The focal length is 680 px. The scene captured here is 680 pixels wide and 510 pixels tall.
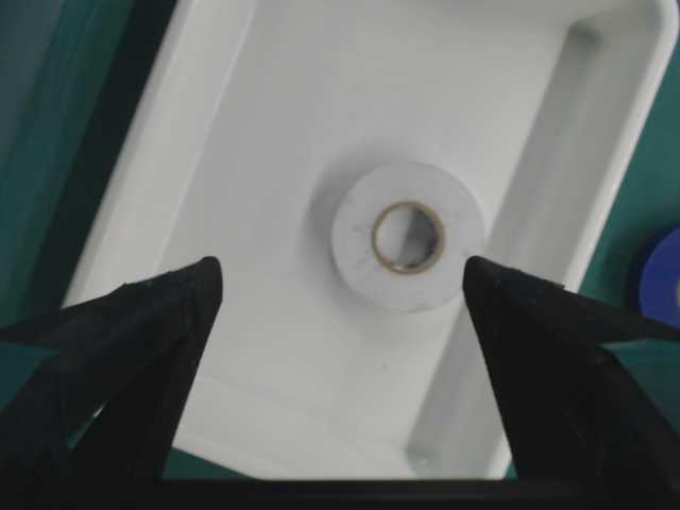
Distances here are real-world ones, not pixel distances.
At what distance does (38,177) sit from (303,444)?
0.198 metres

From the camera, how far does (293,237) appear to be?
360 millimetres

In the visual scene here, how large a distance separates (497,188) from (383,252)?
0.071 meters

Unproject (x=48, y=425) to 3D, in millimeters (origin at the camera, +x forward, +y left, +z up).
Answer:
(90, 38, -23)

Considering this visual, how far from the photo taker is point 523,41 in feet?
1.168

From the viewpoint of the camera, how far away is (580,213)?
12.82 inches

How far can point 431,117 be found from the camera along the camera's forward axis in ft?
1.173

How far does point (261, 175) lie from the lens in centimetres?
35.9

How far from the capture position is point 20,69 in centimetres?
35.5

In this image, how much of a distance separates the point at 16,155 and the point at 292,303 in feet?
0.545

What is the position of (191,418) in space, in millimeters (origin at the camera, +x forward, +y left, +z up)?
(338, 70, -84)

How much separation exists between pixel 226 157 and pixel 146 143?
5.4cm

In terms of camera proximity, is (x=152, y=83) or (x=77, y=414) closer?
(x=77, y=414)

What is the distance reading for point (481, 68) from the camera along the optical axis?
357 millimetres

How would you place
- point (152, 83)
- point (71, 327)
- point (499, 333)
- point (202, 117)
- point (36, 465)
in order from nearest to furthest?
1. point (36, 465)
2. point (71, 327)
3. point (499, 333)
4. point (152, 83)
5. point (202, 117)

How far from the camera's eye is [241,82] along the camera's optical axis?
1.171ft

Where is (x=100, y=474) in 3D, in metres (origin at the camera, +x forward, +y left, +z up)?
(0.123, 0.042, -0.041)

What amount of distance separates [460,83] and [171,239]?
174 millimetres

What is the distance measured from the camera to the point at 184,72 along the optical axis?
0.323 metres

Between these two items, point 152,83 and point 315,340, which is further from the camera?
point 315,340

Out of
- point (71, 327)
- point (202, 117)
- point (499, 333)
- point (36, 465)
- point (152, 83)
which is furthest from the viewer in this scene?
point (202, 117)

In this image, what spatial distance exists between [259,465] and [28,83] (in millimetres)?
232

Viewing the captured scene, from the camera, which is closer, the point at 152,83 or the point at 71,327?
the point at 71,327
